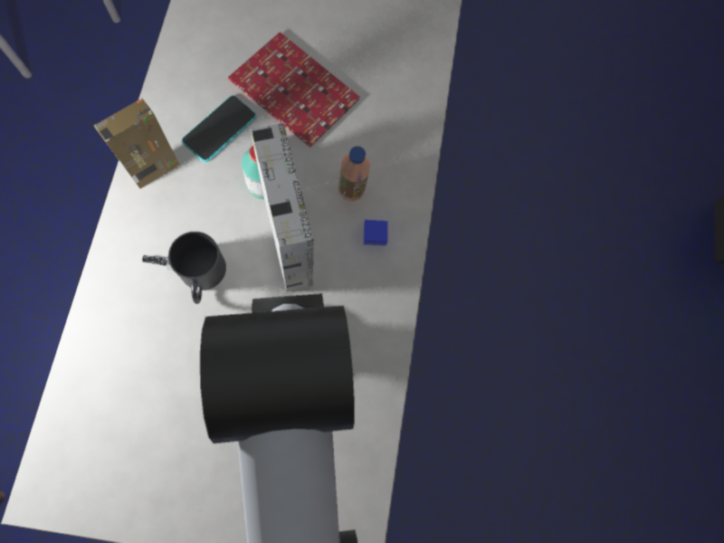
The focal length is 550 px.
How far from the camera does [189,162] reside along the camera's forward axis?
113.6 cm

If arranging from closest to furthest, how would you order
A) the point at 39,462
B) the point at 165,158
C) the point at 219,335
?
the point at 219,335
the point at 39,462
the point at 165,158

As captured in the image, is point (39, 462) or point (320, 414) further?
point (39, 462)

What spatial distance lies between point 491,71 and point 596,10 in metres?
0.57

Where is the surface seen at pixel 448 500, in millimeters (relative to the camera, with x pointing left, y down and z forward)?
(-270, 713, 1725)

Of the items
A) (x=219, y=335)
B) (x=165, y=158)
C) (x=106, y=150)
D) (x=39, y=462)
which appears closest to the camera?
(x=219, y=335)

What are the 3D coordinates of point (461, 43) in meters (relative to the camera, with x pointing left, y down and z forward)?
(-0.393, -0.902, 2.190)

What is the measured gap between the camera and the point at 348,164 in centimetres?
102.3

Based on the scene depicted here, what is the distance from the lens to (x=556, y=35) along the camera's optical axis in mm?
2242

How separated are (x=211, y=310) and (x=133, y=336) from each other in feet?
0.48

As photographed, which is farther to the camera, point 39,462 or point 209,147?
point 209,147

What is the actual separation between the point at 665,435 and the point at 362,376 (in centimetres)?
132.9

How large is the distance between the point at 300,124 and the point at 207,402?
861 mm

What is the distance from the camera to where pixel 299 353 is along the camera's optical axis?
0.42 m

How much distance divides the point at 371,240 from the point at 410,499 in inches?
39.10

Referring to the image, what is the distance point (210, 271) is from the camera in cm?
98.7

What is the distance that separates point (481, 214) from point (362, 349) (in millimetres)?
1088

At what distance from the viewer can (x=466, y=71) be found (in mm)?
2157

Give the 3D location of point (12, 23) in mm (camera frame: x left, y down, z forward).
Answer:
(1289, -916, 2037)

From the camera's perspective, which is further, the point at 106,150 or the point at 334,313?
the point at 106,150

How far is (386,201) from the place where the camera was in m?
1.15

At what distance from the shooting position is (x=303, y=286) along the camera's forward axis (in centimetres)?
107.3

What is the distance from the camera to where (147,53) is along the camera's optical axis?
6.736ft
